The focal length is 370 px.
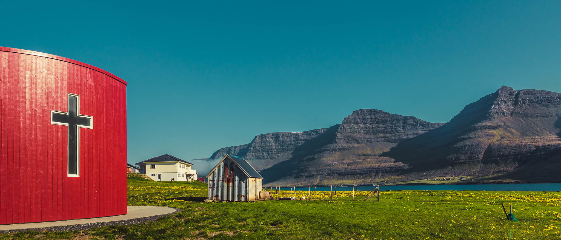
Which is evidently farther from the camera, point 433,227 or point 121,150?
point 121,150

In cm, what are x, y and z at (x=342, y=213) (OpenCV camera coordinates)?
(494, 743, 2906)

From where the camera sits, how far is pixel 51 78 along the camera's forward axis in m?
21.7

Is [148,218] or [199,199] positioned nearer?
[148,218]

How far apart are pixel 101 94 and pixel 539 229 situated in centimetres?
2761

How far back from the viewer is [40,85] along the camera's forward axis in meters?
21.3

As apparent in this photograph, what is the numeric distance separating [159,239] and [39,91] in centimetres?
1143

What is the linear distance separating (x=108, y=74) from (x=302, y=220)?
55.2 feet

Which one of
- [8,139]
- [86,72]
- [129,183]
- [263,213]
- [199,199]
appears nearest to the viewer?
[8,139]

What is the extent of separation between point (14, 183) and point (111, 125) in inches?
268

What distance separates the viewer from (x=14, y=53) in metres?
20.7

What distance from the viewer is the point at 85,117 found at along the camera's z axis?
2309 centimetres

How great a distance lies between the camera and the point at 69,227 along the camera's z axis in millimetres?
18984

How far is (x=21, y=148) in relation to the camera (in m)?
20.2

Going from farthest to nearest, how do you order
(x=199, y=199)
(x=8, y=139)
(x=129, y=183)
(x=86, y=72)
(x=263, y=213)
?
1. (x=129, y=183)
2. (x=199, y=199)
3. (x=263, y=213)
4. (x=86, y=72)
5. (x=8, y=139)

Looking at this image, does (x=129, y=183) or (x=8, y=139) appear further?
(x=129, y=183)

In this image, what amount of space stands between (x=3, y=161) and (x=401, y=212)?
89.6ft

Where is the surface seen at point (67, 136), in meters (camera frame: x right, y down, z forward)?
(-12.78, 1.00, 21.97)

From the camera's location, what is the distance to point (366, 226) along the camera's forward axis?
2241 cm

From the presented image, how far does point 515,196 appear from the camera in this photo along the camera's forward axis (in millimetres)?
50031

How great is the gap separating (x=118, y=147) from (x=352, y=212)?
741 inches

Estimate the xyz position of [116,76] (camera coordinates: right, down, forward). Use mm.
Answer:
(-11832, -3099, 26406)

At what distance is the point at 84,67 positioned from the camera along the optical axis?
23.5 m
